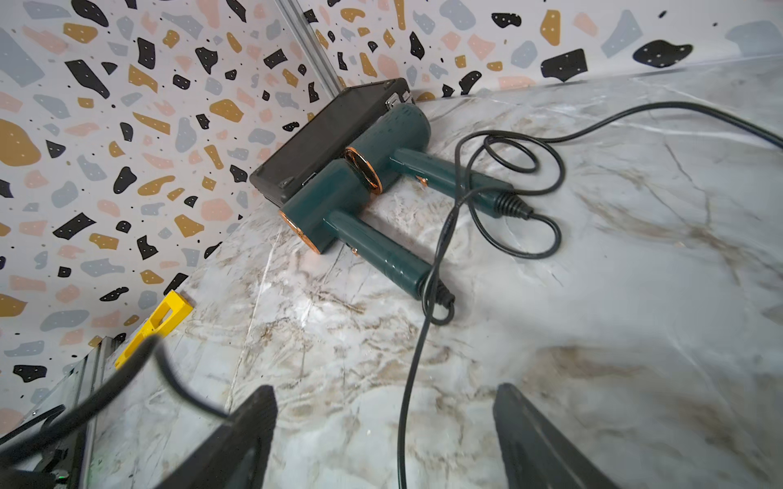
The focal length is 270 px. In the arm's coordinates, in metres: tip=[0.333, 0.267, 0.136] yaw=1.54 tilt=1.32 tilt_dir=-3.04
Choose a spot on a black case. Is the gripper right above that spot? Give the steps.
Black case: at (316, 145)
Spot straight below the gripper: (473, 469)
Error right in the image ≈ -0.158 m
Error up in the image ≈ 0.413 m
Image right, in the arm's axes = (cos(yaw), sin(yaw)) = (cos(1.54), sin(1.54)) = (0.031, 1.000)
Image up, in the arm's axes = (-sin(yaw), cos(yaw)) = (-1.000, 0.031)
Move = error right * image right + error up * image up = -0.158 * (0.031, 1.000) + 0.413 * (-1.000, 0.031) = (-0.418, -0.145) m
Target = tip + move = (0.333, 0.267) + (-0.418, -0.145) = (-0.085, 0.122) m
Length of the move = sqrt((-0.418)^2 + (-0.145)^2) = 0.442 m
Lined up (within 0.02 m)? 0.442 >= 0.02, so no
